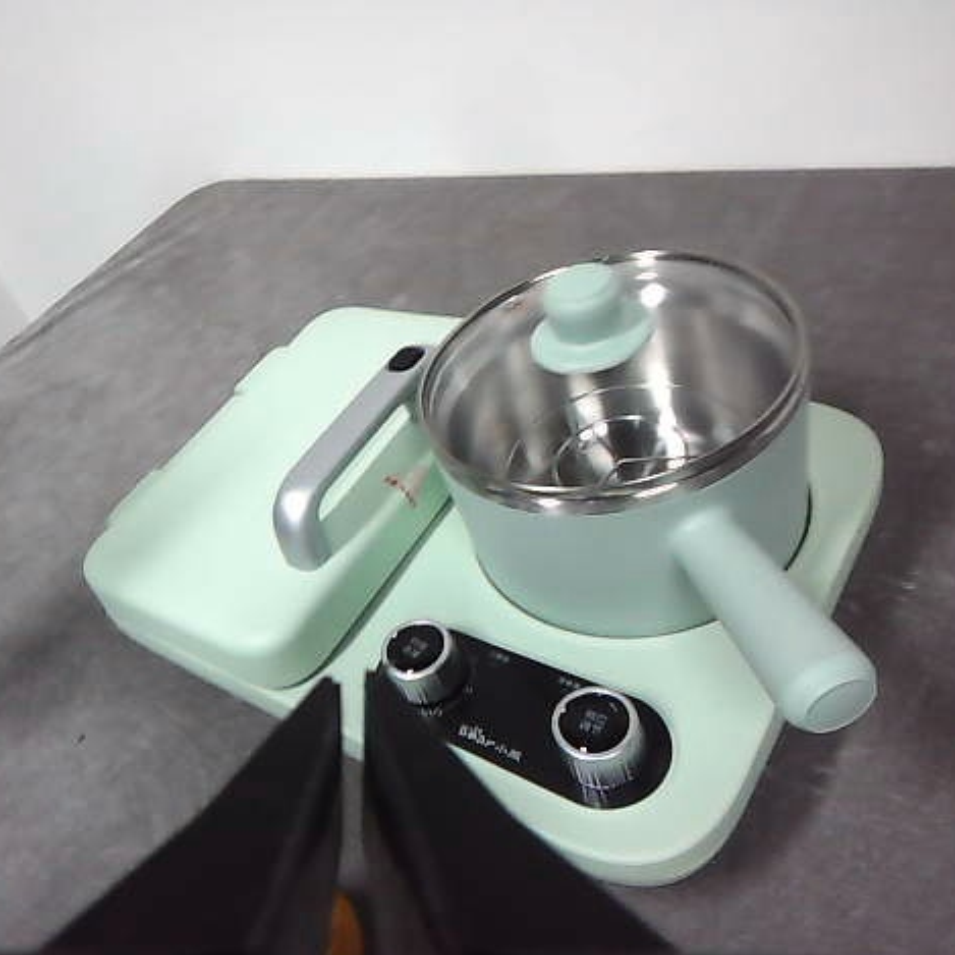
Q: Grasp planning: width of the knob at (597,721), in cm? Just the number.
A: 3.1
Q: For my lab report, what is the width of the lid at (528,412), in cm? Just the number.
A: 9.6
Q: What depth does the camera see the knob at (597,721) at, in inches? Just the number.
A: 13.9
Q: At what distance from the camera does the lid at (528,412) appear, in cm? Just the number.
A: 42.4
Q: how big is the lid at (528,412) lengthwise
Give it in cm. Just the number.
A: 15.1
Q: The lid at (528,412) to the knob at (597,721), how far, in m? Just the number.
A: 0.144
